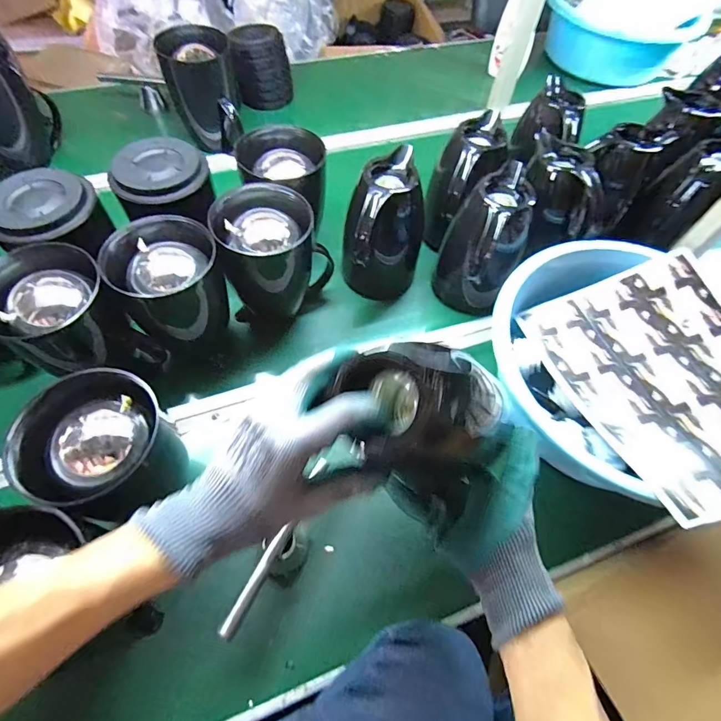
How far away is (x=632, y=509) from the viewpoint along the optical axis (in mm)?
531

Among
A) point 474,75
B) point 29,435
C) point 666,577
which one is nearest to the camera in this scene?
point 29,435

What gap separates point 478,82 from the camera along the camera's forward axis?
3.618 ft

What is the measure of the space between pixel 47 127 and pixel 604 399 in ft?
3.597

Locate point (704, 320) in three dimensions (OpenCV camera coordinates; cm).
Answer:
(47.2, -5.5, 57.2)

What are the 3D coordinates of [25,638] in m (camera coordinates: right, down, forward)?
(-0.187, 0.155, 0.232)

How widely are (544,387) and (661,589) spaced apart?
27.8 centimetres

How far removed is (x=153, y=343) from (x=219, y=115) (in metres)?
0.528

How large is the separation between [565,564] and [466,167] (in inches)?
22.22

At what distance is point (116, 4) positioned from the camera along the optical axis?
134.5 centimetres

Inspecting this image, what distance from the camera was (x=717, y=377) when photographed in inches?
20.99

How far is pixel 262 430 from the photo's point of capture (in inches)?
11.00

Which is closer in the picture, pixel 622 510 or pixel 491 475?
pixel 491 475

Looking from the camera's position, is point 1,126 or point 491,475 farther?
point 1,126

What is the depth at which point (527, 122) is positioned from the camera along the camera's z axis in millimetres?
747

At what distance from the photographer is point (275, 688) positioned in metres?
0.449

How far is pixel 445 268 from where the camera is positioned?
688mm

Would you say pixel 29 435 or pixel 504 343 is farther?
pixel 504 343

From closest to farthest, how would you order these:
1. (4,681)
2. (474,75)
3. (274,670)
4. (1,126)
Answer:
1. (4,681)
2. (274,670)
3. (1,126)
4. (474,75)

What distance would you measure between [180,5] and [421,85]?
96.5cm

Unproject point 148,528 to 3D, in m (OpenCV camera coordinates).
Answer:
(-0.139, 0.110, 0.273)

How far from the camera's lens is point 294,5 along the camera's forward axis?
4.191 ft

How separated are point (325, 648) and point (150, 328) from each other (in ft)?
1.483
